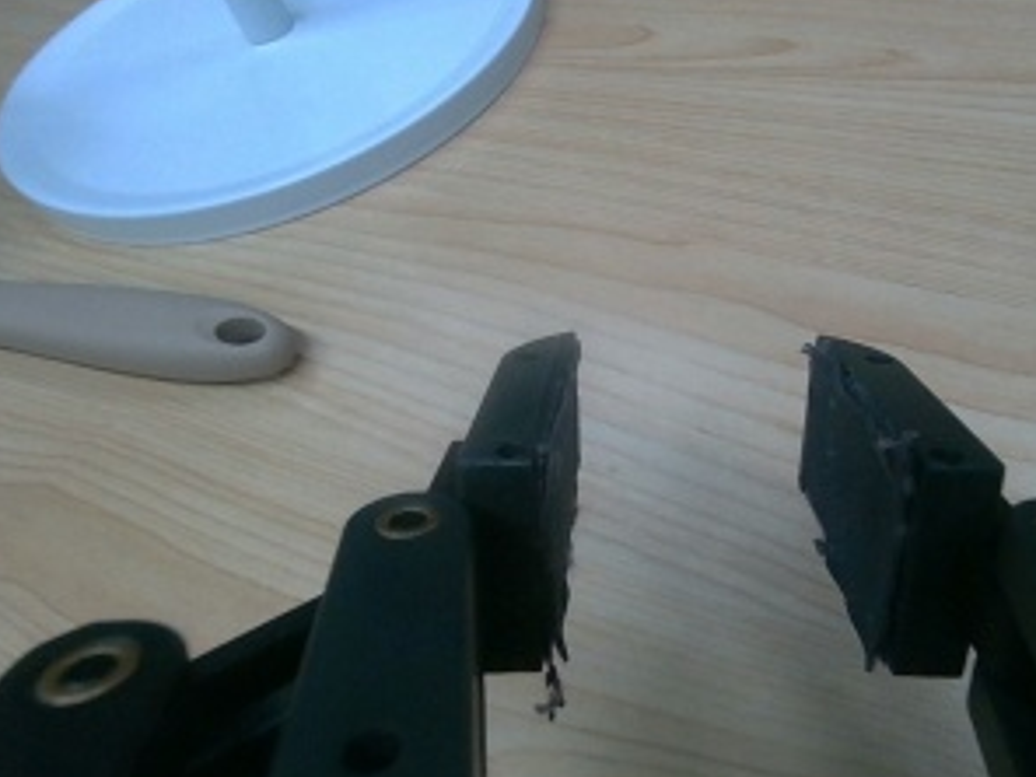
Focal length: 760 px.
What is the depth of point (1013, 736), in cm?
6.5
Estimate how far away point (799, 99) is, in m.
0.231
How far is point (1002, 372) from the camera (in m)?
0.165
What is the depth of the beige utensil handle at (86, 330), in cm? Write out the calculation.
Real size ≈ 2.2 cm
Edges: (82, 363), (93, 284)
Size in the image = √((93 − 82)² + (363 − 284)²) = 80 px
Depth = focal length × real size ÷ size in the image = 760 × 2.2 ÷ 80 = 20.9 cm
